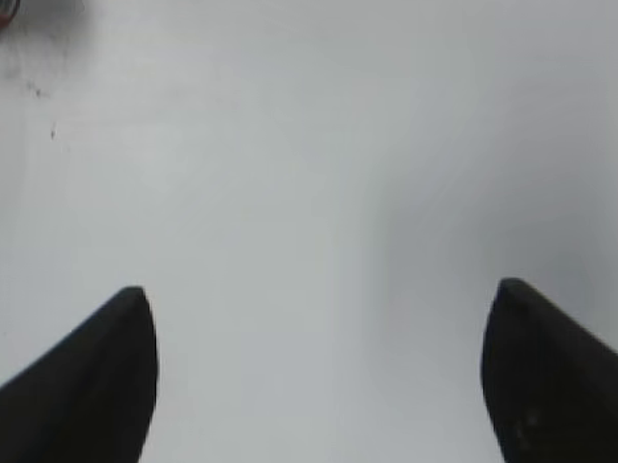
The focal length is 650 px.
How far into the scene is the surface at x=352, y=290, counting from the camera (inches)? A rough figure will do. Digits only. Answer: 14
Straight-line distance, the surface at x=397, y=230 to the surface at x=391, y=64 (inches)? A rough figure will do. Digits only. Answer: 3
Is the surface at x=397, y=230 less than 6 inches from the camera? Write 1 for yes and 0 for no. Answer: 0
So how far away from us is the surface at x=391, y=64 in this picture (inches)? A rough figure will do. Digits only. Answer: 12
